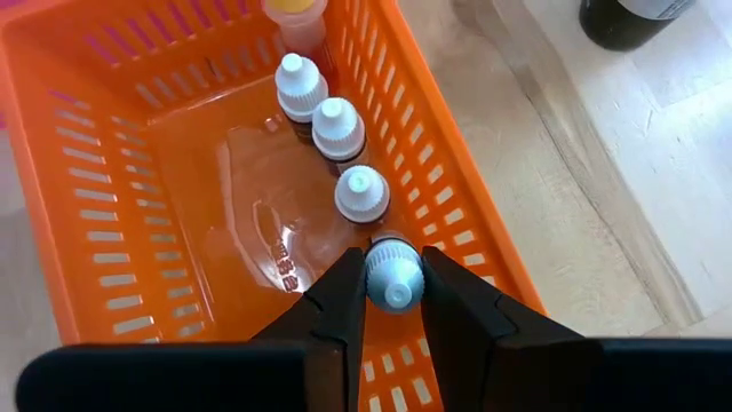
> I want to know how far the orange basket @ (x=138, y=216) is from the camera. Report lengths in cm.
Looks like 13.0 centimetres.
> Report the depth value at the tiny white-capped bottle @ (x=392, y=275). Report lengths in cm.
That's 8.7 centimetres.
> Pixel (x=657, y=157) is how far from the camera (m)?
It's about 0.157 metres away.
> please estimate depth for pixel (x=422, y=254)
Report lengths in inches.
4.0 inches or so.
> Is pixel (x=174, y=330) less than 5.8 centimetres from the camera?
no
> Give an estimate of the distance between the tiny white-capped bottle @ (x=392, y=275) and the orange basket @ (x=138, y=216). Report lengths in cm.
The distance is about 9.7 centimetres.
